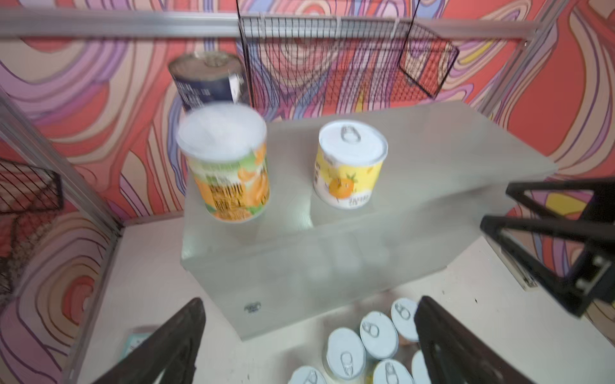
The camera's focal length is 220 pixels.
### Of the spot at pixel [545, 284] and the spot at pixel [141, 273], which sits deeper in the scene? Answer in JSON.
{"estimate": "spot at pixel [141, 273]"}

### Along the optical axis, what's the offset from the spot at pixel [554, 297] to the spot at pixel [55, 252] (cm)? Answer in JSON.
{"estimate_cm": 30.5}

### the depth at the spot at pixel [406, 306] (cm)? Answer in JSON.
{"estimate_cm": 46.1}

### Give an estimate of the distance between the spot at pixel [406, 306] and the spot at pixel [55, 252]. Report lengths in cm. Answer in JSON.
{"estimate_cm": 77.0}

